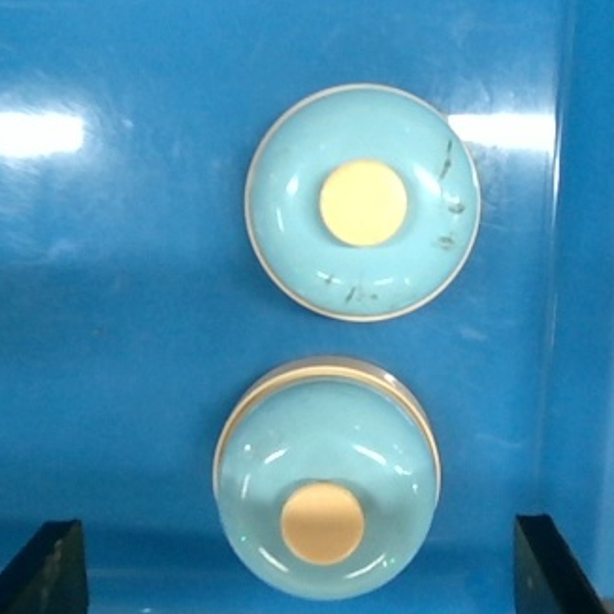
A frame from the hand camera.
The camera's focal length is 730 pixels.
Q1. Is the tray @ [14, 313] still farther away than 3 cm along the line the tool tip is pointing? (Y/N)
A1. Y

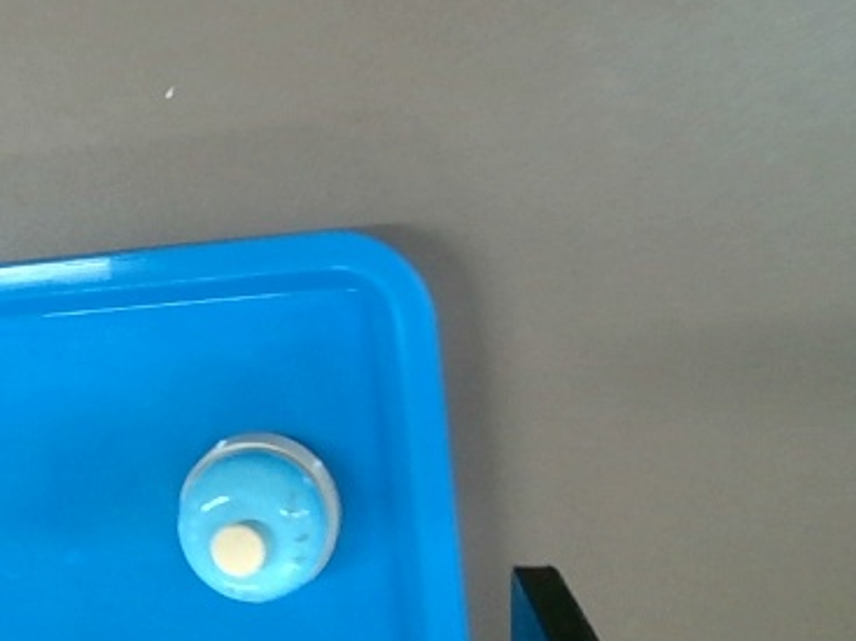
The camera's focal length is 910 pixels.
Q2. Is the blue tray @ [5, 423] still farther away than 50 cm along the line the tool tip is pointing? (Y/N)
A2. N

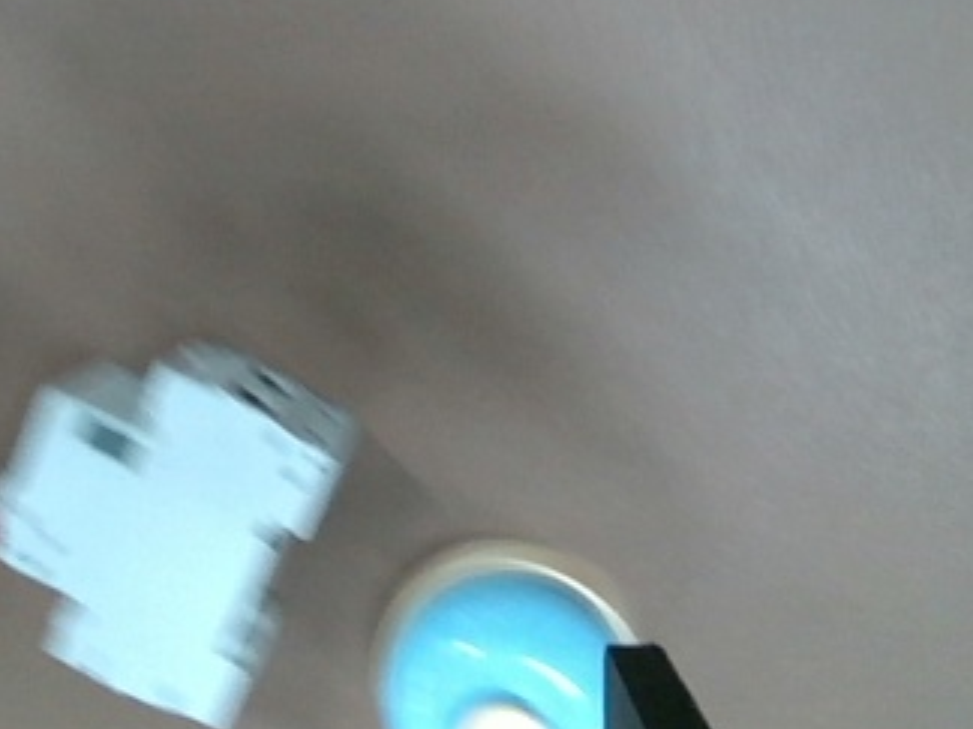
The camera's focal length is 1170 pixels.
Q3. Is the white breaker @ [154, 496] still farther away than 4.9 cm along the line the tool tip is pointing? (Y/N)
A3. Y

